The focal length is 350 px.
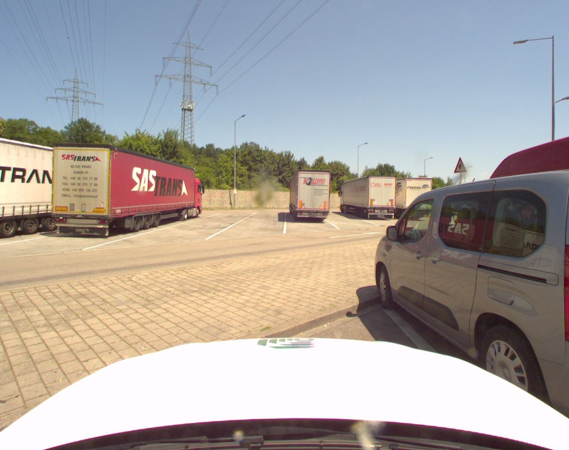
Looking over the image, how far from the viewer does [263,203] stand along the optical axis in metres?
52.6

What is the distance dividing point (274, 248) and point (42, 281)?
6.73 m

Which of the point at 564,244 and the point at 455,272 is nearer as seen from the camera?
the point at 564,244

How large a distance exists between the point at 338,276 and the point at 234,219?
22202 millimetres

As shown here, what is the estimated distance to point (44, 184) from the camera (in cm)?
1651

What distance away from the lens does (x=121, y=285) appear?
603cm

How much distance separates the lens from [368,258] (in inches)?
367

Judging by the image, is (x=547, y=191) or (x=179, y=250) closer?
(x=547, y=191)

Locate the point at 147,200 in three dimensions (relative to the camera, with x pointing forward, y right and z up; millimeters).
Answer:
(18806, -7448, 1307)

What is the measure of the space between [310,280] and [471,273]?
389 cm

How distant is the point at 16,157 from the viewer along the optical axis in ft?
48.1

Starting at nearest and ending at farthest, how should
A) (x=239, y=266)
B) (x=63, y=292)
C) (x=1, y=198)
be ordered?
(x=63, y=292)
(x=239, y=266)
(x=1, y=198)

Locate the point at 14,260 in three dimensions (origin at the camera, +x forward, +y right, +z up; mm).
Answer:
(9913, -7660, -997)

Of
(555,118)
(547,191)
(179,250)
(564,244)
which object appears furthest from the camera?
(555,118)

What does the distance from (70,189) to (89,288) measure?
1109 centimetres

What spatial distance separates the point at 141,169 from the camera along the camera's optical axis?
58.9ft

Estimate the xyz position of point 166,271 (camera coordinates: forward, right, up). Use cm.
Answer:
(720, -244, -92)

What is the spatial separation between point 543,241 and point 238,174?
51.9m

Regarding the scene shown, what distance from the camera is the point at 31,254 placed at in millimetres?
11112

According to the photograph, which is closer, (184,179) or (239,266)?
(239,266)

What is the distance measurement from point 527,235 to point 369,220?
29.6 meters

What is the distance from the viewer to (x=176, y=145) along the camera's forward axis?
1791 inches

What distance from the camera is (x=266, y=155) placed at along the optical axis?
5746cm
